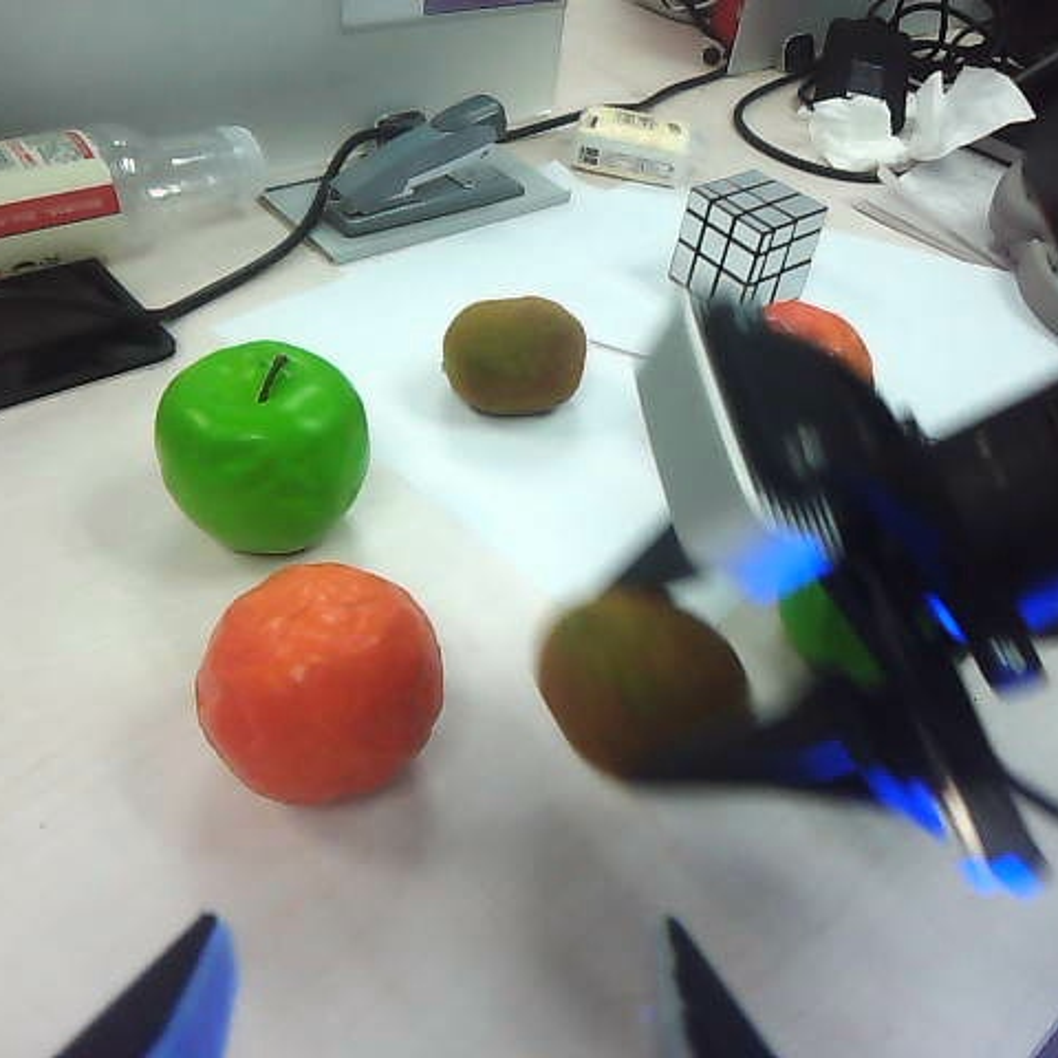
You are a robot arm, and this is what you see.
* **farther of the kiwi and the mandarin:** the kiwi
* **the green apple width across:** 7.9 centimeters
* **the kiwi width (real):** 6.8 centimeters
* **depth to the green apple:** 36.3 centimeters
